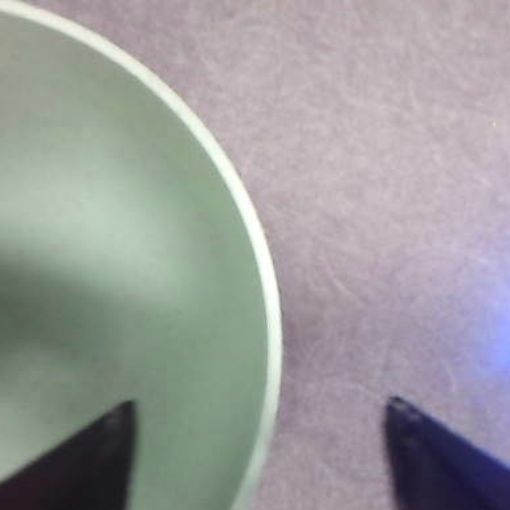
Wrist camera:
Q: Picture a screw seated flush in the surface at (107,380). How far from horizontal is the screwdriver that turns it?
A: 58 deg.
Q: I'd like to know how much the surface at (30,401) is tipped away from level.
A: 2 deg.
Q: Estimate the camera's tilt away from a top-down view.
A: 9 deg.
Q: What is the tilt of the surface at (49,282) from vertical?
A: 58 deg.
